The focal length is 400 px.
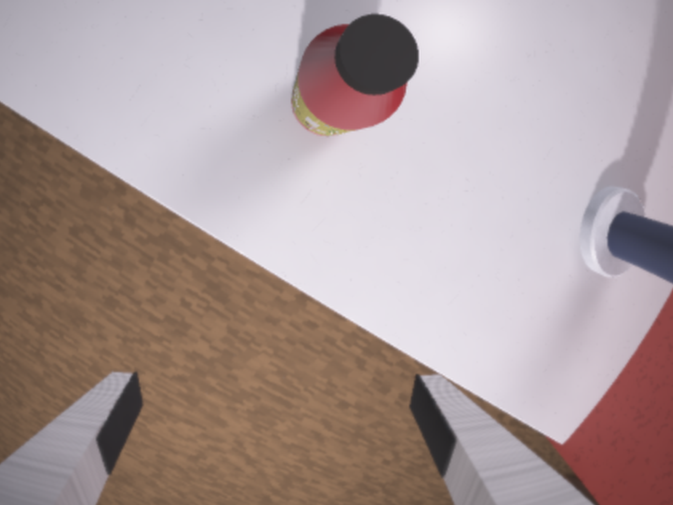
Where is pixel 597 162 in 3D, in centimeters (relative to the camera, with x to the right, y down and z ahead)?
(25.9, -8.7, 33.3)

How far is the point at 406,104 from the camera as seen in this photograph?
29.6 centimetres

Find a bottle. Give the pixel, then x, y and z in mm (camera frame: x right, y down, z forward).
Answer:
[363, 64], at (11, -67, 134)

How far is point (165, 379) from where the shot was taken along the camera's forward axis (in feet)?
3.911

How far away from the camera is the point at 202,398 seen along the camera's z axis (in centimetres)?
122.8

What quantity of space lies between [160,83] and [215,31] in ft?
0.190

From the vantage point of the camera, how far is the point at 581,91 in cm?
31.4

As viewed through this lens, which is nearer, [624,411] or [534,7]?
[534,7]

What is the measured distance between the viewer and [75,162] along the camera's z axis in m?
0.979

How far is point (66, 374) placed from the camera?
3.735 feet

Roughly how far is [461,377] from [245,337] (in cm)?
92.8

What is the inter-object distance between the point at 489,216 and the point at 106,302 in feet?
3.803

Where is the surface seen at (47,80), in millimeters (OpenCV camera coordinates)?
(-231, -144, 245)

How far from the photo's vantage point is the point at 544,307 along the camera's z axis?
1.190 ft

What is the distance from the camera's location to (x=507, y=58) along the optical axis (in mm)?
297

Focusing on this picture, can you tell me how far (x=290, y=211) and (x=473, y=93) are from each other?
0.180 meters
